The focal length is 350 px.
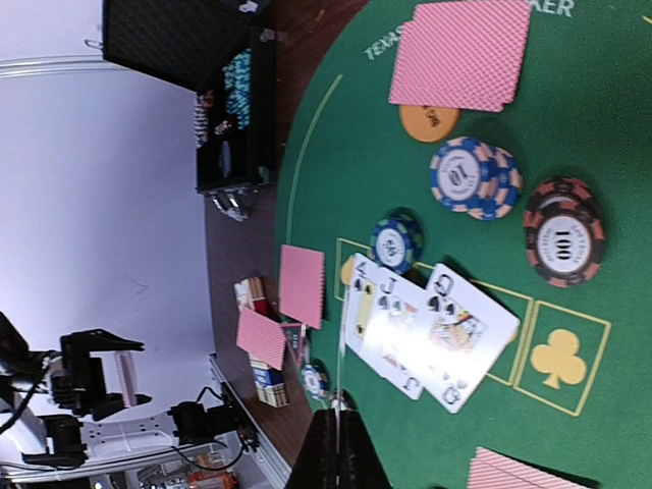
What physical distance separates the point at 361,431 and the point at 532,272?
0.433ft

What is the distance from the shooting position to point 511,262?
0.557 feet

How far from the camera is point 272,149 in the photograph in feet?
1.305

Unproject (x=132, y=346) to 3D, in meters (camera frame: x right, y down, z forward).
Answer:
(-0.235, 0.124, 0.351)

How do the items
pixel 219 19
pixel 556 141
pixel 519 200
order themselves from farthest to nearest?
pixel 219 19, pixel 519 200, pixel 556 141

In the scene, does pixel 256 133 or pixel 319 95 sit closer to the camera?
pixel 319 95

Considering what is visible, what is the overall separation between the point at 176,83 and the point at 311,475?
0.686 m

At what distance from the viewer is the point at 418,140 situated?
8.53 inches

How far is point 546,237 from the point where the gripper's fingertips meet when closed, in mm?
124

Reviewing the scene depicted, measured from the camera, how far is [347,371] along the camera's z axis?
0.311m

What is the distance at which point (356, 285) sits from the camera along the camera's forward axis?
0.289m

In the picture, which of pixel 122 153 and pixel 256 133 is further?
pixel 122 153

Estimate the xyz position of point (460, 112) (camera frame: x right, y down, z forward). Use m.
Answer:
(0.077, -0.077, 0.186)

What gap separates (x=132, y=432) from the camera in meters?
0.511

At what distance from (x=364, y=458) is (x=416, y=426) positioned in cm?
20.7

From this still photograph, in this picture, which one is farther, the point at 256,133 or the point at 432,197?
the point at 256,133

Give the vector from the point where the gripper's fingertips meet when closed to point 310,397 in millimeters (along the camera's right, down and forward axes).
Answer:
(-26, 130, 290)

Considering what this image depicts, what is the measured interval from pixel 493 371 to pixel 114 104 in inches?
31.79

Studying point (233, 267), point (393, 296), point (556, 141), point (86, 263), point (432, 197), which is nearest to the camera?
point (556, 141)

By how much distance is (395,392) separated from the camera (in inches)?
10.08

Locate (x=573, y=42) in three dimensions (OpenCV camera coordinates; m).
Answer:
(0.119, -0.098, 0.121)

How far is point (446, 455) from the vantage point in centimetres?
21.2

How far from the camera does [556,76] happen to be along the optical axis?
0.133 meters

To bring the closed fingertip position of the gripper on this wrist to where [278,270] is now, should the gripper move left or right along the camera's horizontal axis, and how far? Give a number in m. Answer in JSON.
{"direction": "left", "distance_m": 0.065}

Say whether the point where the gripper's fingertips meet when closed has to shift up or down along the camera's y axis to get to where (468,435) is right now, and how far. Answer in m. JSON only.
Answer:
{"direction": "down", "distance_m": 0.077}

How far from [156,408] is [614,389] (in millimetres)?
972

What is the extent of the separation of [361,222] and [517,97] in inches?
6.12
